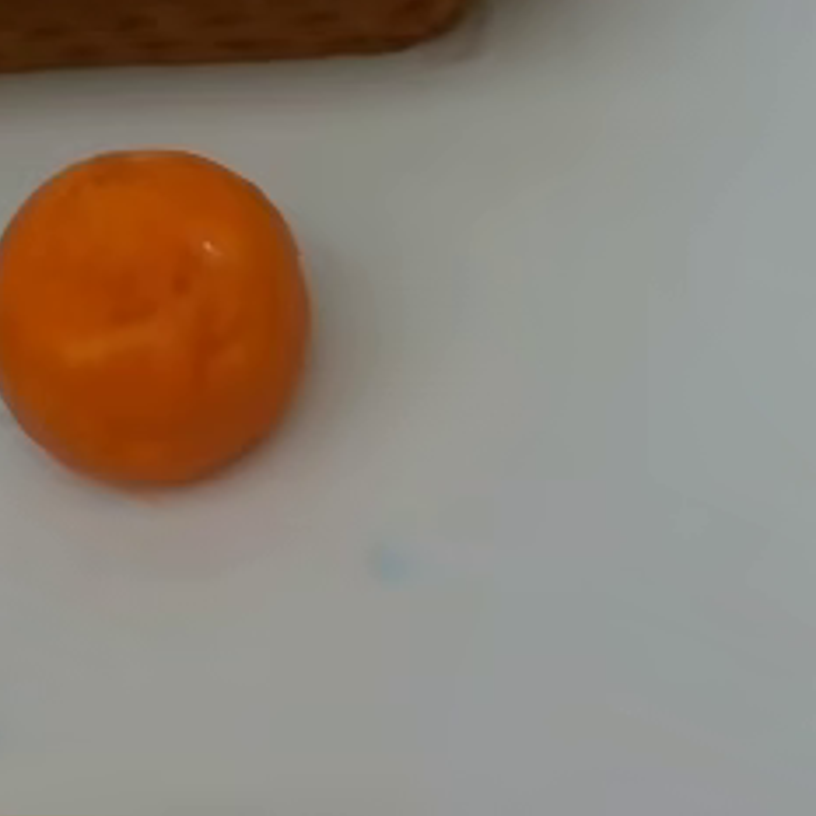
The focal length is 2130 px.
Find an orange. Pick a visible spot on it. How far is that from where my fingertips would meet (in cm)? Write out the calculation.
Where the fingertips would meet: at (433, 734), depth ≈ 12.0 cm
Orange: at (145, 302), depth ≈ 44.6 cm
Ahead = object depth − fingertip depth = 44.6 − 12.0 = 32.6 cm
Right of the fingertips ≈ -5.4 cm
Down from the fingertips ≈ -0.9 cm
Straight-line distance = √(ahead² + right² + down²) = √(32.6² + (-5.4)² + (-0.9)²) = 33.1 cm
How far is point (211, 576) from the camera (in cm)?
45.5
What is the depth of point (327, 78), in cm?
55.7
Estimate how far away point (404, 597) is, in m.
0.446
